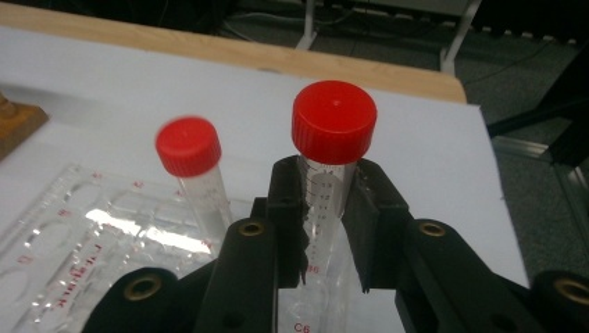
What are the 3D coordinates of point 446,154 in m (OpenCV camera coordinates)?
(0.141, -0.011, 0.278)

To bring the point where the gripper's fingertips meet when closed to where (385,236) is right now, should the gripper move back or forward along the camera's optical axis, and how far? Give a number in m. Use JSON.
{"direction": "back", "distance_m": 0.039}

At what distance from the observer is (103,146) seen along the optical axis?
270 mm

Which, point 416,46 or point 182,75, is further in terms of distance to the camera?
point 416,46

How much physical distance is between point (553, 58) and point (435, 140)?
1.981 metres

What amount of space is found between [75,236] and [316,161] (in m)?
0.133

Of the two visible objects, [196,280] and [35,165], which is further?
[35,165]

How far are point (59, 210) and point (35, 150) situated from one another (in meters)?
0.167

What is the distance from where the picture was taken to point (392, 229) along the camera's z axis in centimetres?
7.3

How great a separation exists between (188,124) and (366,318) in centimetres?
15.6

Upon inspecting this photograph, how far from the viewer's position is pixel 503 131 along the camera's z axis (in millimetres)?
1124

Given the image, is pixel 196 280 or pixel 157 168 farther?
pixel 157 168

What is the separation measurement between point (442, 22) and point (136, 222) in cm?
218.5

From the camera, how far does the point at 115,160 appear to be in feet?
0.852

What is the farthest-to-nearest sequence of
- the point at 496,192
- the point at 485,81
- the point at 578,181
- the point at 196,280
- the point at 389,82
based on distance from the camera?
the point at 485,81, the point at 578,181, the point at 389,82, the point at 496,192, the point at 196,280

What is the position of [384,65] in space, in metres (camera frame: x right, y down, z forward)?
(0.124, -0.138, 0.415)

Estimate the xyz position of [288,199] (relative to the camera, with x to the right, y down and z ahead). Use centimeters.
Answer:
(-0.1, 0.8, 7.5)

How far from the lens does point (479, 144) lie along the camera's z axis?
0.288 m

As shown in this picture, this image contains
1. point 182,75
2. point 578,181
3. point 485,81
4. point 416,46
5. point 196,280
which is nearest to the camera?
point 196,280

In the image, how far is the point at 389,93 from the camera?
0.338m

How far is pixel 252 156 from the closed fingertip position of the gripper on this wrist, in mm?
164

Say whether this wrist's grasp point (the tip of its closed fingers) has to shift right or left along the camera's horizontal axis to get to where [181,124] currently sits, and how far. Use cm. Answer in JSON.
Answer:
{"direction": "left", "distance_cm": 4.8}

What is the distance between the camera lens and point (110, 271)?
0.130m

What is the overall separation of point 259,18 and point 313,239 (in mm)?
2012

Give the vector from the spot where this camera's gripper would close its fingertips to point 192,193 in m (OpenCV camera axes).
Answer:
(-0.047, 0.004, 0.000)

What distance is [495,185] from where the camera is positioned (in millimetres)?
255

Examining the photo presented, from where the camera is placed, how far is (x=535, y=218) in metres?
0.983
